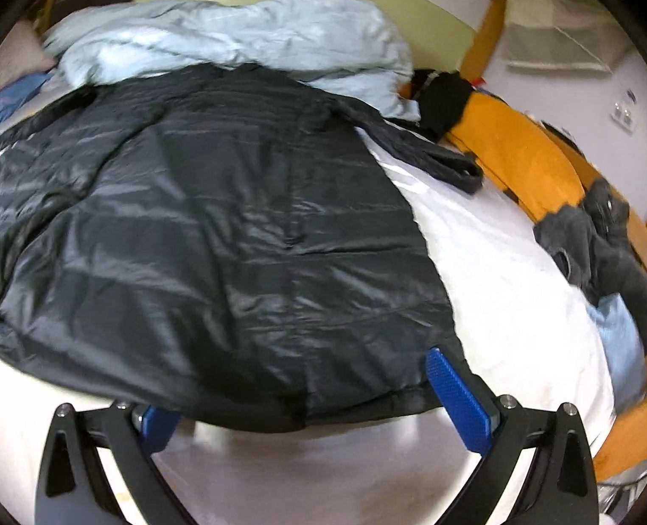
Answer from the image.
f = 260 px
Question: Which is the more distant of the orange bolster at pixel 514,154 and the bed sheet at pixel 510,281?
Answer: the orange bolster

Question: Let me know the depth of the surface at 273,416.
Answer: 89 millimetres

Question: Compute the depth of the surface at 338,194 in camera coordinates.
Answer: 207 millimetres

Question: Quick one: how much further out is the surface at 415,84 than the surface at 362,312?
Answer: 591 millimetres

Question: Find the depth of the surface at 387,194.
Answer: 226 millimetres

